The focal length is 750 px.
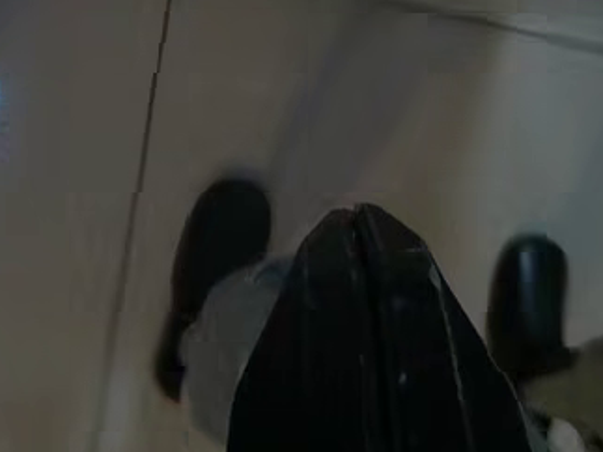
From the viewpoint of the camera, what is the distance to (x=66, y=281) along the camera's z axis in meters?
0.646

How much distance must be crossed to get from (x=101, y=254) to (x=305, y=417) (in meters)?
0.599

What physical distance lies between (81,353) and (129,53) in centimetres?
26.2

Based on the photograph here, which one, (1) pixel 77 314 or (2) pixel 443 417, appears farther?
(1) pixel 77 314

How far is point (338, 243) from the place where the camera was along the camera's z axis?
96mm

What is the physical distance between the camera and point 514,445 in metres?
0.073

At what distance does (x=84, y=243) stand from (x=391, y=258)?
1.927 ft

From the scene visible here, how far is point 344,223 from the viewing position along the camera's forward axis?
0.103 meters

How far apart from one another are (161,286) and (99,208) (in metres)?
0.086

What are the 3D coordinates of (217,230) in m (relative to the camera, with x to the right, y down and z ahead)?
(-0.072, 0.003, 0.648)

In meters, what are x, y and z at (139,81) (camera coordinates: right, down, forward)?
(-0.139, -0.124, 0.634)

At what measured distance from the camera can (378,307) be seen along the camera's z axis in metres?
0.083

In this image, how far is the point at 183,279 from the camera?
652 millimetres

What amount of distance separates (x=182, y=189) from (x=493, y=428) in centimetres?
58.9

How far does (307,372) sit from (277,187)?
0.584 meters

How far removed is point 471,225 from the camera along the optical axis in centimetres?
69.8

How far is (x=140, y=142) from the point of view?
64.0cm

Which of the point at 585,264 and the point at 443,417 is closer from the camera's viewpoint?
the point at 443,417

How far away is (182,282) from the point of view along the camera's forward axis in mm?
652

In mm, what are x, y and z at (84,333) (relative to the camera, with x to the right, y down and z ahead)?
(-186, 92, 654)
